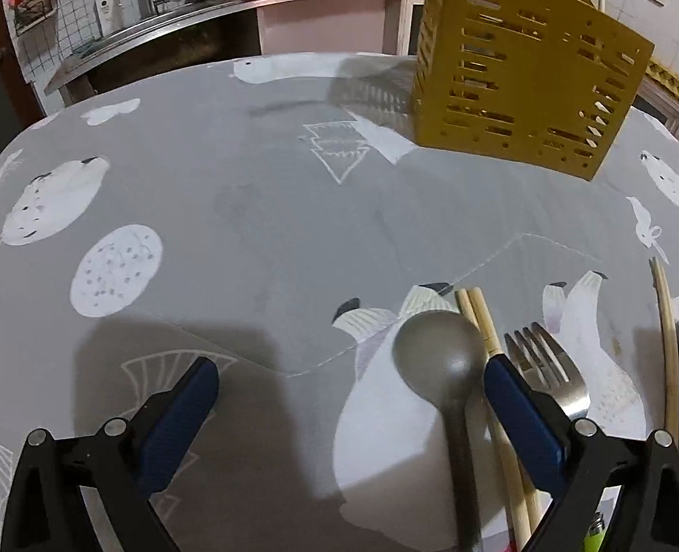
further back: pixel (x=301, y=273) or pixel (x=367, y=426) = Pixel (x=301, y=273).
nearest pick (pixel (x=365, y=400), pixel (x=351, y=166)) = Pixel (x=365, y=400).
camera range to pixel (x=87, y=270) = 0.14m.
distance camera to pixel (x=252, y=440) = 0.10m.
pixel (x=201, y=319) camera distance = 0.13m.
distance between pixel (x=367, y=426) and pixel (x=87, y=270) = 0.16m.
